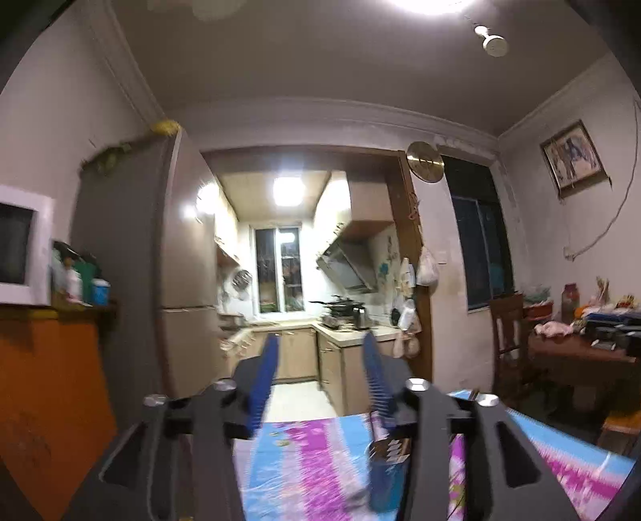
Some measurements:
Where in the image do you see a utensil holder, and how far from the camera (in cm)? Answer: 389,473, 26.9 cm
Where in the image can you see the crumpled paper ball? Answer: Not in view.
